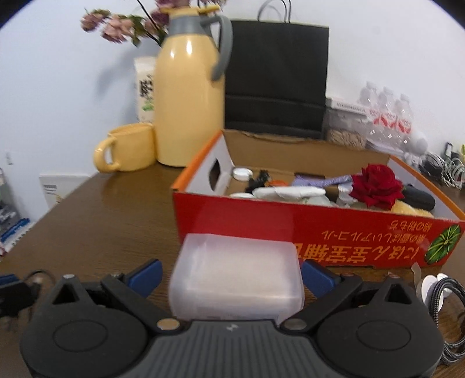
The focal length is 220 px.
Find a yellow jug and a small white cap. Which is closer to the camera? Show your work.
Yellow jug: pixel (191, 66), depth: about 29.5 cm
Small white cap: pixel (239, 174), depth: about 33.5 cm
Compare the depths: 29.5 < 33.5
Answer: yellow jug
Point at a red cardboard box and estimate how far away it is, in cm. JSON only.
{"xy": [327, 235], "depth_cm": 15.8}
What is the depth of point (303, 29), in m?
0.332
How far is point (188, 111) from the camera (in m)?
0.334
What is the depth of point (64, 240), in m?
0.202
